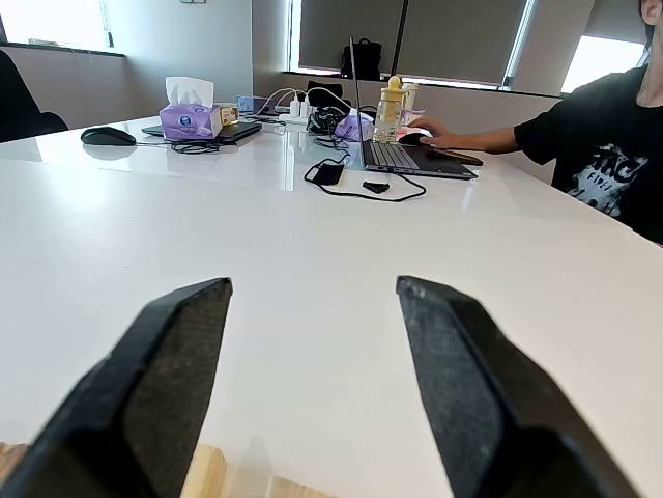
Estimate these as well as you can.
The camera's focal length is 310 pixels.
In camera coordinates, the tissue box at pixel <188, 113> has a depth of 0.703 meters.
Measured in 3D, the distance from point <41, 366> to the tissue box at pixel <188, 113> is 0.672 meters.
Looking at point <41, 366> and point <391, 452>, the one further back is point <41, 366>.
